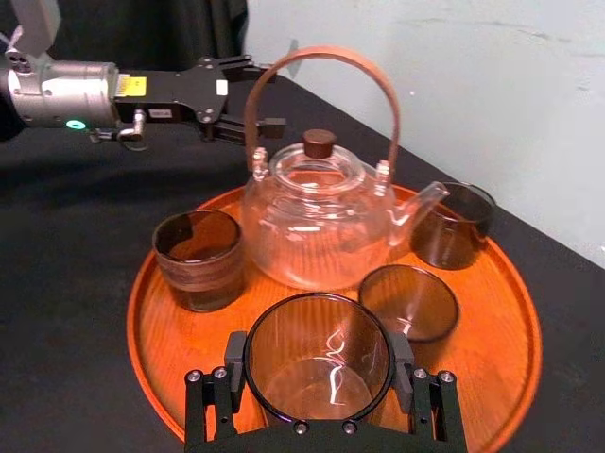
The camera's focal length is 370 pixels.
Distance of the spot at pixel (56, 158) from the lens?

52.8 centimeters.

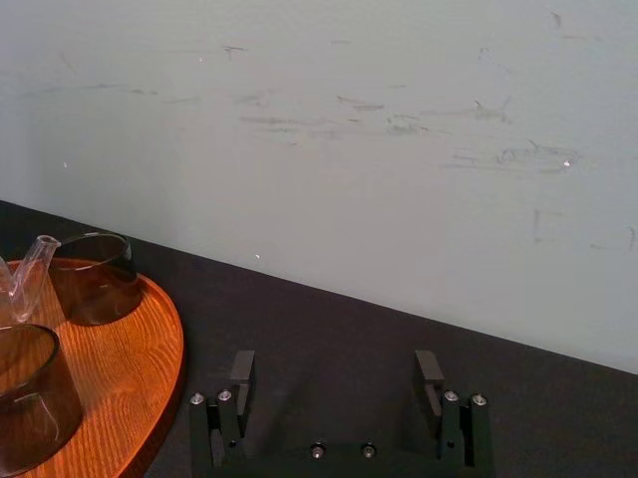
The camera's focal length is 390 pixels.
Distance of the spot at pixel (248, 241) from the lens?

43.6 centimeters.

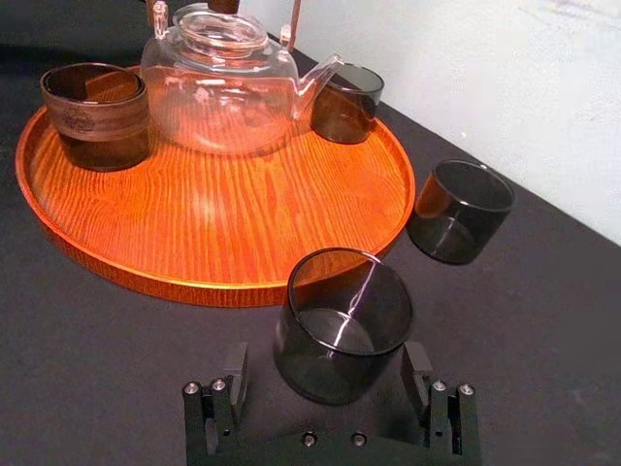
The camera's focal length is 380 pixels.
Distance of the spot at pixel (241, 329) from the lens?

23.0 centimeters.

